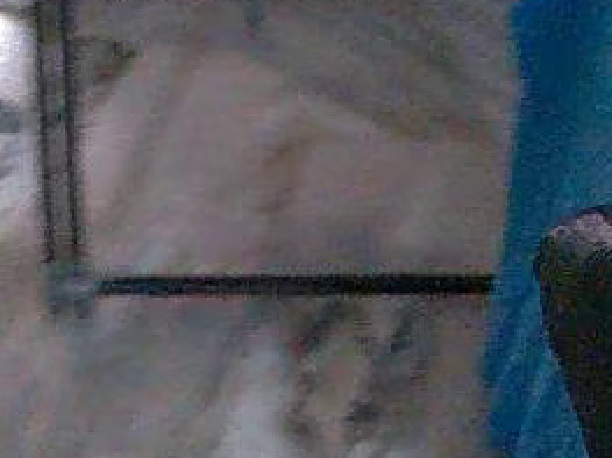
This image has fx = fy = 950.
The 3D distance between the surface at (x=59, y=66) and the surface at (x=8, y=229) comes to 261mm.
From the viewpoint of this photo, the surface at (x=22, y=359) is 925mm away.
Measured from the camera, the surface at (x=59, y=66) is 879mm away.
